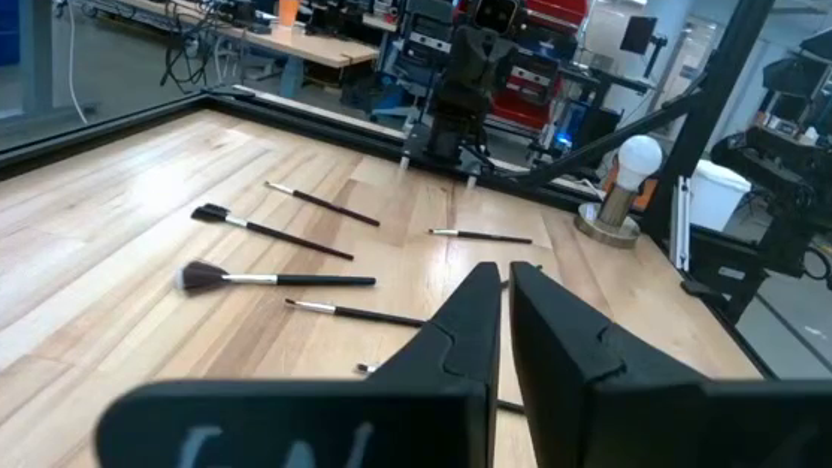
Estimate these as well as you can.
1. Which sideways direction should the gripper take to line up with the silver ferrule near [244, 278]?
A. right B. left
B
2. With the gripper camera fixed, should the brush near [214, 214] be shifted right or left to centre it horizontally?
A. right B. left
A
